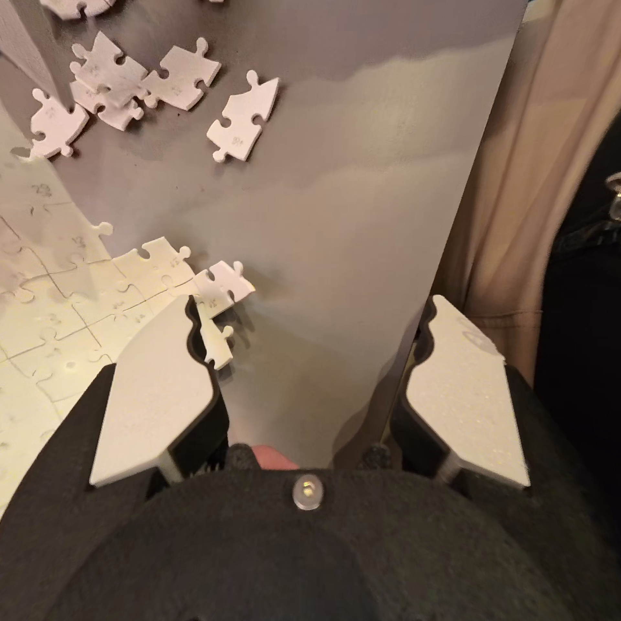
Question: For this image, determine the depth of the half-built puzzle ball at pixel (50, 302).
Answer: It's about 10.2 centimeters away.

Question: ok so pixel (129, 214) and pixel (27, 179), which one is further away from the camera in this shot
Answer: Pixel (129, 214) is the more distant one.

Question: How far does the half-built puzzle ball at pixel (50, 302) sit from pixel (37, 369)?
Answer: About 2.6 centimeters apart.

Question: Farther one, pixel (390, 93) or pixel (37, 369)?
Answer: Pixel (390, 93) is more distant.

Question: Am I right that pixel (465, 273) is closer to the camera than pixel (28, 225), or not?
Answer: No.

Question: is pixel (225, 498) further away than 3.5 centimeters from cam
Answer: Yes.

